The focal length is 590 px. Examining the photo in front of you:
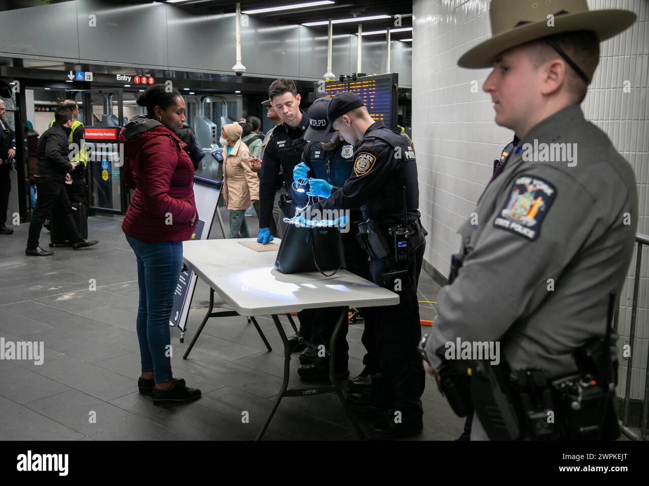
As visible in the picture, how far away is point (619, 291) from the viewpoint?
1.39 m

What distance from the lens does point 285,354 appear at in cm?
292

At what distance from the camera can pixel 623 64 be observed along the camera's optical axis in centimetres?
307

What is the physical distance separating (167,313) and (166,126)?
104cm

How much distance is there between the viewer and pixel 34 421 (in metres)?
3.09

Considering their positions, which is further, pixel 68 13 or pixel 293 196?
pixel 68 13

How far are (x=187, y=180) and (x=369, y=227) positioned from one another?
1.05 meters

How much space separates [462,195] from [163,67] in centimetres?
630

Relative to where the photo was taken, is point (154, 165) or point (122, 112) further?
point (122, 112)

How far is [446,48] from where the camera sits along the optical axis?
602 centimetres

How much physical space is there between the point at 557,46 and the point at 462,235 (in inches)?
19.9

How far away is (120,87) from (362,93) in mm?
5972

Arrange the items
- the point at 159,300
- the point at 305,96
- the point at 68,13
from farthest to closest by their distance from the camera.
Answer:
1. the point at 305,96
2. the point at 68,13
3. the point at 159,300

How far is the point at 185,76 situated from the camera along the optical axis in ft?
33.3

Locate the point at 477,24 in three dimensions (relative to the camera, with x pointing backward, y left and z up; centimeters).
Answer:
(-490, -127, 182)

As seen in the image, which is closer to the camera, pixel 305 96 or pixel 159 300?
pixel 159 300

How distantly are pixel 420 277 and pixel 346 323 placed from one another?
3331 millimetres

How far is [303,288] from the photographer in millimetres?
2861

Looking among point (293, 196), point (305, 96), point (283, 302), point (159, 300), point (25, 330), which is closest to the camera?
point (283, 302)

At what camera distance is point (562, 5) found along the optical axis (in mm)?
1355

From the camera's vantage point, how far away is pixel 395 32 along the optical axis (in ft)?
41.3

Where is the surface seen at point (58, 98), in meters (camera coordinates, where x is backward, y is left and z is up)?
(-11.81, 5.35, 2.91)

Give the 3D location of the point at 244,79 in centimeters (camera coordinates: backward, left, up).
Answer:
(-1111, 151, 310)
